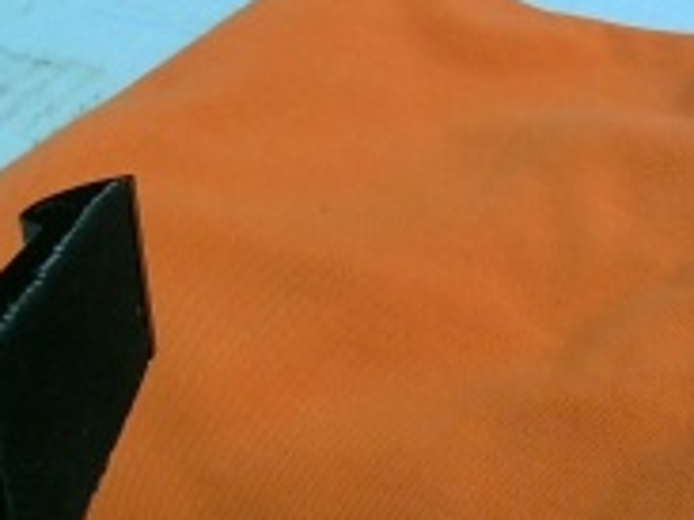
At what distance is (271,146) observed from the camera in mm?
230

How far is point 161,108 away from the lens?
22.6cm

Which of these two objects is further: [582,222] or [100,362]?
[582,222]

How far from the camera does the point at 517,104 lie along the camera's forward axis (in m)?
0.262

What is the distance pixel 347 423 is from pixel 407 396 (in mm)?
14

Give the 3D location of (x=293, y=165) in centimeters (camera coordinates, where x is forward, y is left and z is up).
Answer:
(22.7, 1.4, 2.6)

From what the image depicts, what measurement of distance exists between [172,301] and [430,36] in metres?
0.145

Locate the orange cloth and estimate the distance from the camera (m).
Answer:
(460, 290), 0.194 m

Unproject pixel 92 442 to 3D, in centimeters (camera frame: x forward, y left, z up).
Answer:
(9.2, 2.8, -2.0)

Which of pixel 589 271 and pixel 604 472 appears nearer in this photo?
pixel 604 472

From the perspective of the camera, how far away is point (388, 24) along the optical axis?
0.912ft

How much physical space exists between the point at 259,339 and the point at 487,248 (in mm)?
61

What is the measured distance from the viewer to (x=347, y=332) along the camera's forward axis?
0.188m

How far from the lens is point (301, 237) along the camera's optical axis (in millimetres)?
208

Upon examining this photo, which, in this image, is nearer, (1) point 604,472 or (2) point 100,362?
(2) point 100,362

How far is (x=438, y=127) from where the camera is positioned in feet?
0.845

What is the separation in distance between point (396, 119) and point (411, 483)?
0.131 meters

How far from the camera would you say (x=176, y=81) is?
237 millimetres
